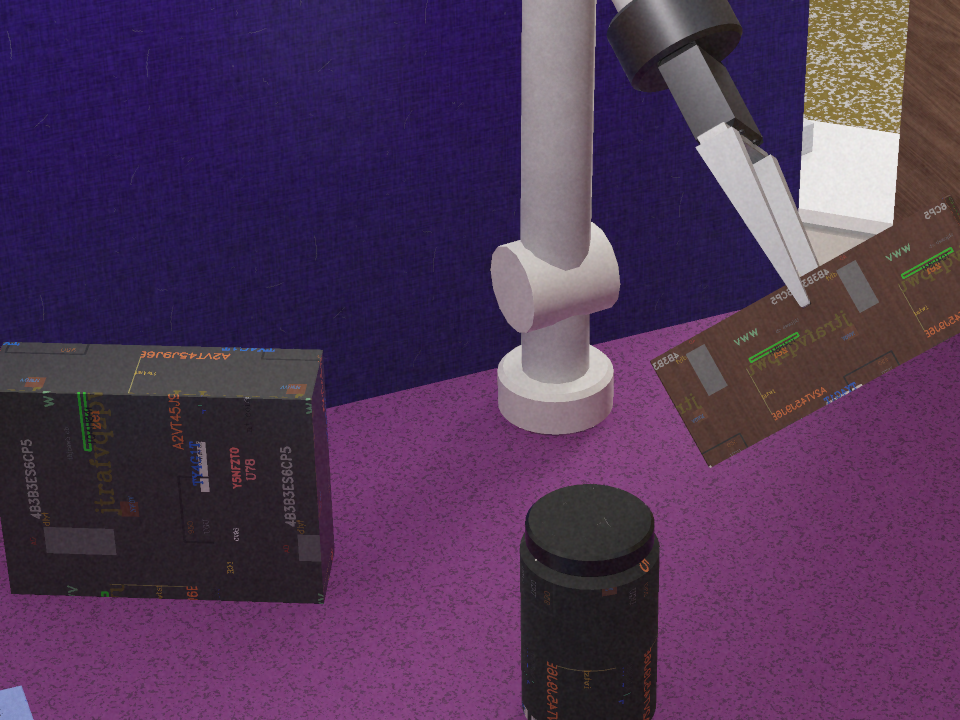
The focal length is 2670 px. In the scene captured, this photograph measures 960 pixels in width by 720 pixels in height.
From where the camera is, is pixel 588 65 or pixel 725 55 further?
pixel 588 65

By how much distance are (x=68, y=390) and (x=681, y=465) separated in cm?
44.3

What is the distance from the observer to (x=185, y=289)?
204.6 centimetres

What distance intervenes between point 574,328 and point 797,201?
45.0 cm

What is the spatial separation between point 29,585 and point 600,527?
0.409 metres

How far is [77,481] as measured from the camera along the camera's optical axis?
1.680 m

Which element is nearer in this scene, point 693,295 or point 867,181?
point 693,295

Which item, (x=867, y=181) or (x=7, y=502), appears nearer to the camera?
(x=7, y=502)

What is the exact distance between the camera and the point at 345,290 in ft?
6.903

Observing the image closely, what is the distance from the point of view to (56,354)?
168.1 centimetres

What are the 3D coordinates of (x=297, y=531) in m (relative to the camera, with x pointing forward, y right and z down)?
(1.688, -0.115, 0.108)

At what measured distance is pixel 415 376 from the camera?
2173mm

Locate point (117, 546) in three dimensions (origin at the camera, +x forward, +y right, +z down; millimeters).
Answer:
(1705, -232, 119)

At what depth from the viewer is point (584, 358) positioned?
6.136 feet

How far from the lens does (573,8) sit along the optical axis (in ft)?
5.609

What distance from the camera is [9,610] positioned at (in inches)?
67.68

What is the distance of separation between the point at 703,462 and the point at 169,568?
0.383 m

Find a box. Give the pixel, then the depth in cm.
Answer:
(165, 472), 167.1 cm
